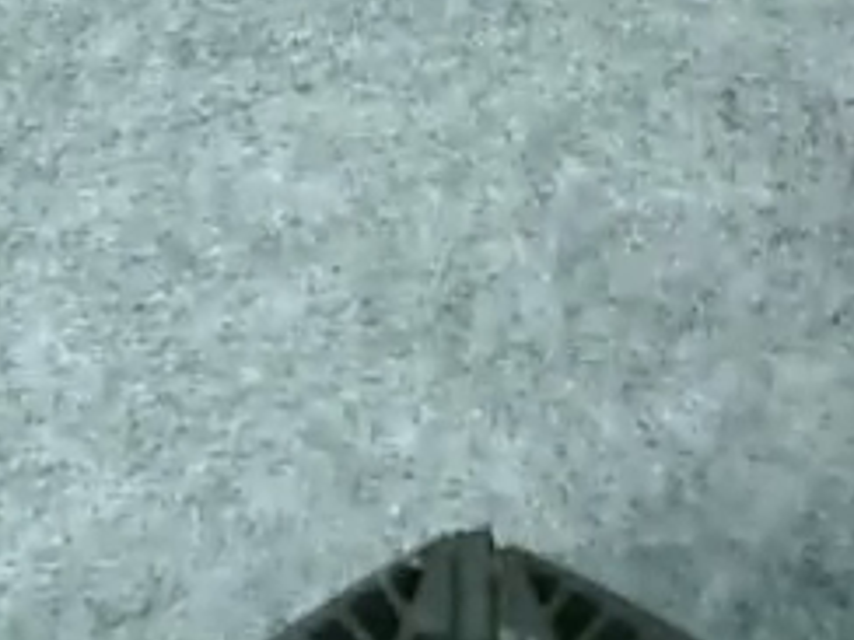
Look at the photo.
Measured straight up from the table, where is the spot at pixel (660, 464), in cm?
0.0
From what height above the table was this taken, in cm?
17.5
